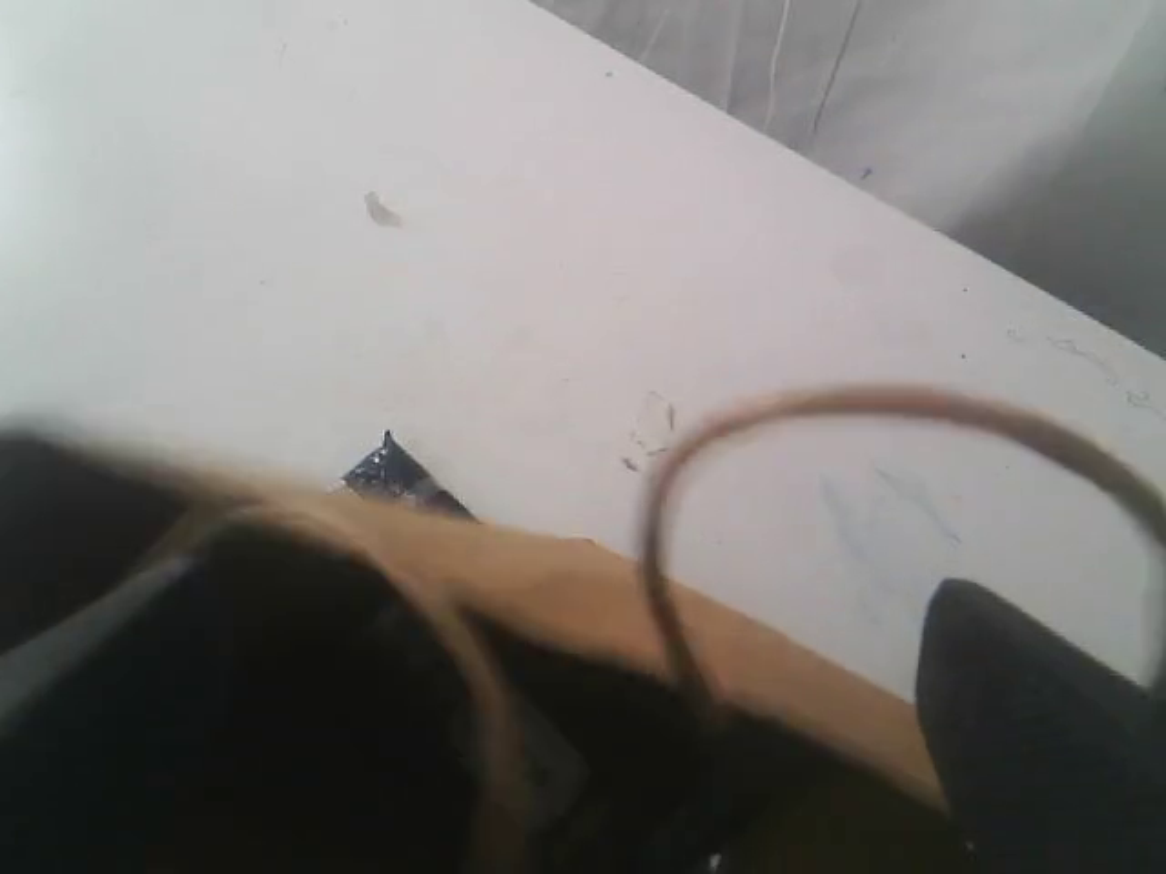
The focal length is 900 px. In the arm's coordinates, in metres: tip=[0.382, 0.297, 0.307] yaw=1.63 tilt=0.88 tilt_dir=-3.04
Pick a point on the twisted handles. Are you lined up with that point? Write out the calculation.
Twisted handles: at (873, 410)
Spot straight below the gripper: (595, 826)
Gap right in the image ≈ 0.147 m
Gap up in the image ≈ 0.202 m
Image right, in the arm's axes = (cos(yaw), sin(yaw)) = (cos(1.63), sin(1.63)) = (-0.059, 0.998)
Image up, in the arm's axes = (-sin(yaw), cos(yaw)) = (-0.998, -0.059)
Move = gap right × image right + gap up × image up = 0.147 × (-0.059, 0.998) + 0.202 × (-0.998, -0.059) = (-0.210, 0.135) m
Target = tip + move = (0.382, 0.297) + (-0.210, 0.135) = (0.172, 0.432) m
Length of the move = √((-0.210)² + 0.135²) = 0.250 m
Lined up (within 0.02 m)? 0.250 ≥ 0.02, so no
